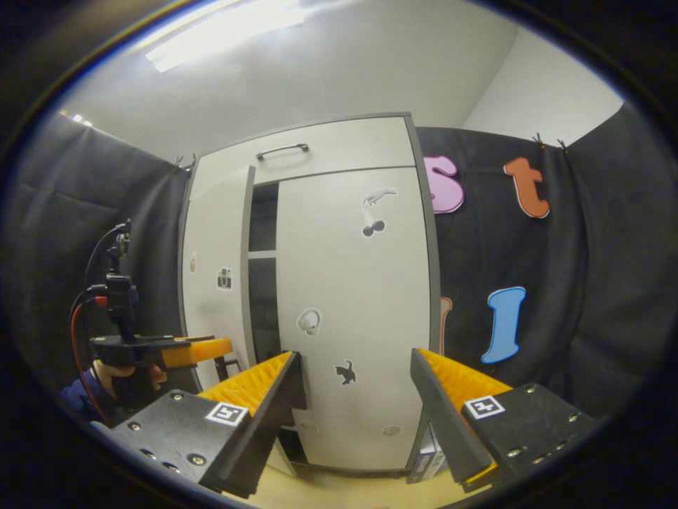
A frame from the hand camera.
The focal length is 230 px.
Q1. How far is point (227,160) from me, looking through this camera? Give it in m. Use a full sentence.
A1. From the lens, point (227,160) is about 0.447 m away.

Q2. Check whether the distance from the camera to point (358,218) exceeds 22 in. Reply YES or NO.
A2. NO

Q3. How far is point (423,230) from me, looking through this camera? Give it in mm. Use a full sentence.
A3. Point (423,230) sits 329 mm from the camera.

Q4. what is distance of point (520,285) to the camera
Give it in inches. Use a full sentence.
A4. The z-distance from the camera to point (520,285) is 22.3 in.

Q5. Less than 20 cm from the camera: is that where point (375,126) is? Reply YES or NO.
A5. NO

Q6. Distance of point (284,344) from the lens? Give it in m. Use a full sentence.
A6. In camera coordinates, point (284,344) has a depth of 0.343 m.

